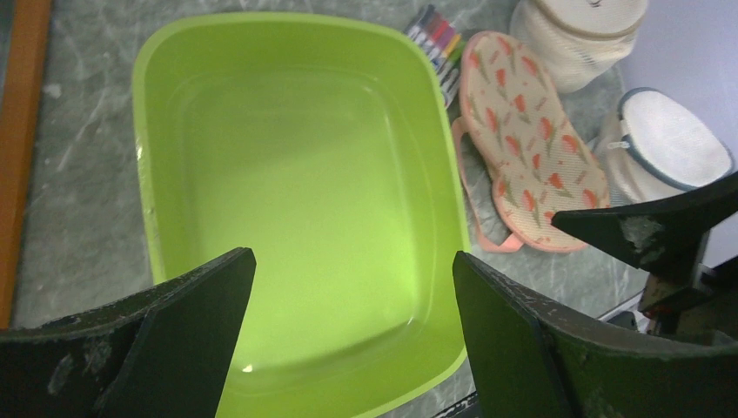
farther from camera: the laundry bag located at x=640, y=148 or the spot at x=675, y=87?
the spot at x=675, y=87

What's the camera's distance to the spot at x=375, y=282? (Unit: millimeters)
about 426 mm

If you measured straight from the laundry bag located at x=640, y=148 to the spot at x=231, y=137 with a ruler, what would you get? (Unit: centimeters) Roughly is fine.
about 49 cm

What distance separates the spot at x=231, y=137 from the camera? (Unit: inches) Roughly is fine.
about 15 in

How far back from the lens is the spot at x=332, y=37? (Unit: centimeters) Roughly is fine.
about 36 cm

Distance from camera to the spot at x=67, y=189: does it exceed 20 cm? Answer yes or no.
yes

